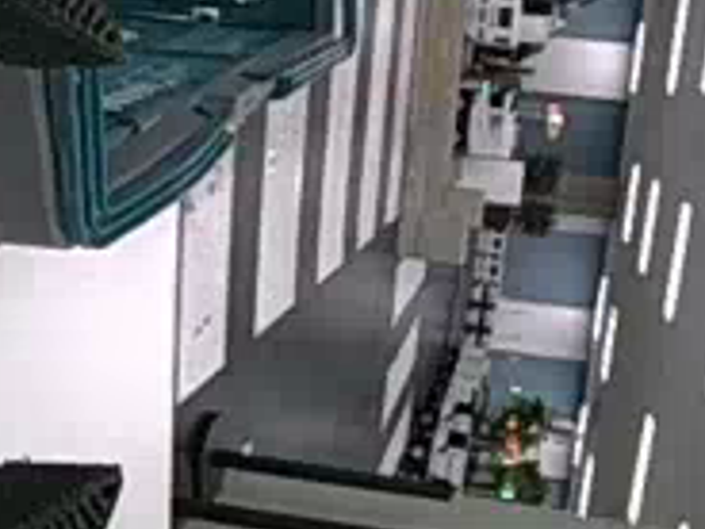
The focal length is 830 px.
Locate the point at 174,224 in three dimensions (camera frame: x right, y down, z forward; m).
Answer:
(-0.141, -0.032, 0.679)

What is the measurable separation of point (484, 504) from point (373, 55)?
9.249 ft

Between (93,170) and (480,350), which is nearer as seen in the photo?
(93,170)

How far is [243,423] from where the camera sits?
340.1 cm

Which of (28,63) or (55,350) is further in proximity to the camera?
(55,350)

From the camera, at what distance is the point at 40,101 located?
0.213m

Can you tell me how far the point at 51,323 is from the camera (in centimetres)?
52.0

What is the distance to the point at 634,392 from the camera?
30.739 ft

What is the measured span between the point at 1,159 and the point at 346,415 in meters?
5.412

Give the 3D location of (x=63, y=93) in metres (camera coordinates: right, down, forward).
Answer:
(-0.072, -0.043, 0.214)

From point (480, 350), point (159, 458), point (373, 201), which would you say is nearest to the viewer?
point (159, 458)

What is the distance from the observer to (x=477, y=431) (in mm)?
10497

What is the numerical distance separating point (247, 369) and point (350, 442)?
8.897 feet

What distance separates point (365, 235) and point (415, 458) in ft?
14.432

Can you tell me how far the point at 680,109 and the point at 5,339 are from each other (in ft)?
31.709

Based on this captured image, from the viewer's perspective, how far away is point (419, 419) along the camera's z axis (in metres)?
9.973

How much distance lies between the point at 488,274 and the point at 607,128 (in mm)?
2937

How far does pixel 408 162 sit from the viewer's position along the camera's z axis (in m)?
6.672

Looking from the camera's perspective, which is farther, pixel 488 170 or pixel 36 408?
pixel 488 170

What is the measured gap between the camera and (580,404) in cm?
1293.1

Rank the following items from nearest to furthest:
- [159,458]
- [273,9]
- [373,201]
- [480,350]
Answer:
[273,9]
[159,458]
[373,201]
[480,350]

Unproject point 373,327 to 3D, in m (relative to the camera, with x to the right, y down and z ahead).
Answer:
(0.169, 0.471, 6.201)

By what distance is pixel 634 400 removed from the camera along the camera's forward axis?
30.564ft
